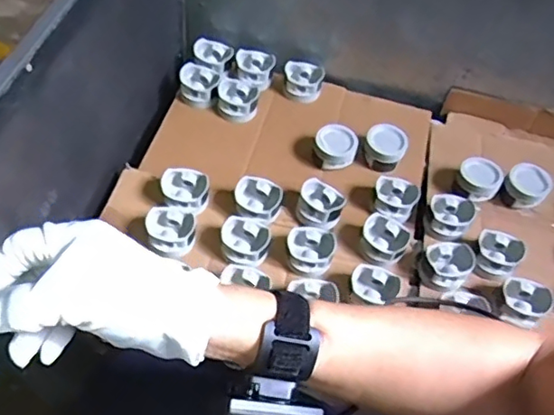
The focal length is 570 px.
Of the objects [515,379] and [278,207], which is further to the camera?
[278,207]

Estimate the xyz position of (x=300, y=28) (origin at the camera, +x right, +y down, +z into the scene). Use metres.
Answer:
(0.045, -0.344, 1.127)

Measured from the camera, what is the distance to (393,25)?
1084 millimetres

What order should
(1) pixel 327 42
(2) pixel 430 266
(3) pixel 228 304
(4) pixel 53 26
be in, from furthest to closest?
(1) pixel 327 42 > (2) pixel 430 266 > (4) pixel 53 26 > (3) pixel 228 304

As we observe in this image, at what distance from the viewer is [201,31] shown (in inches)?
44.94

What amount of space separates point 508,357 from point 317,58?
0.912m

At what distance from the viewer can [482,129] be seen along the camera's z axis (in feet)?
3.793

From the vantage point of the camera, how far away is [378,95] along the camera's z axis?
121.7 cm

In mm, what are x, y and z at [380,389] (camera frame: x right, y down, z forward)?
(64, 114, 351)

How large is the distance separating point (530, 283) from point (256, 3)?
0.696 meters

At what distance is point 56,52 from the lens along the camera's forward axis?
0.691 metres

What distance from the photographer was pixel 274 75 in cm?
113.6

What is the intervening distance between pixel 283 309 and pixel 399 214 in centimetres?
66.0

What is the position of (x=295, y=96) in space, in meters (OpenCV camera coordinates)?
(0.036, -0.213, 1.121)

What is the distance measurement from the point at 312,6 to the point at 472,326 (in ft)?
2.791

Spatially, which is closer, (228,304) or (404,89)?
(228,304)

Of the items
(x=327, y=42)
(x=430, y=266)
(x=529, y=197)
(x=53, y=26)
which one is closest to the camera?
(x=53, y=26)

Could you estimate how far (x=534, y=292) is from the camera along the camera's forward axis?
87.5 centimetres

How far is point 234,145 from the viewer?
3.438 ft

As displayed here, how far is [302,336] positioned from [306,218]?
60.3cm

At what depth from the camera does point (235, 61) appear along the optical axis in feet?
3.664

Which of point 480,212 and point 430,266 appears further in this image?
point 480,212

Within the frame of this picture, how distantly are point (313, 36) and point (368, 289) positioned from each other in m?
0.540
